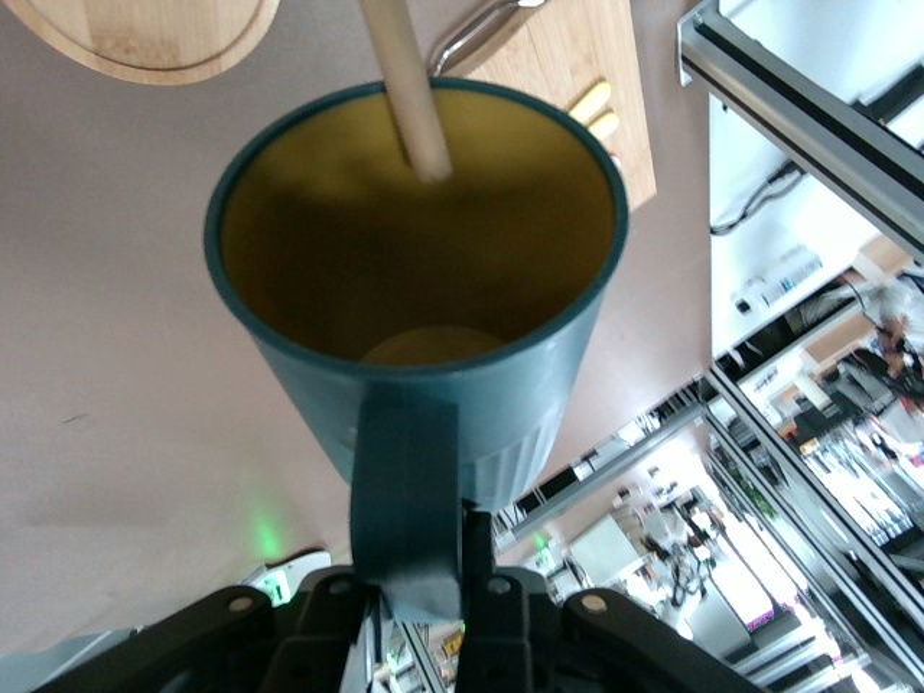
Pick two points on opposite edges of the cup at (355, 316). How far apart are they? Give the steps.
Actual size ≈ 7.6 cm
Edge pixels: (208, 264), (569, 393)
Size in the image = √((569 - 208)² + (393 - 264)²) = 383 px
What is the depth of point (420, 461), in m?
0.09
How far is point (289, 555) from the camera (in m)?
1.08
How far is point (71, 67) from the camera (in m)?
0.30
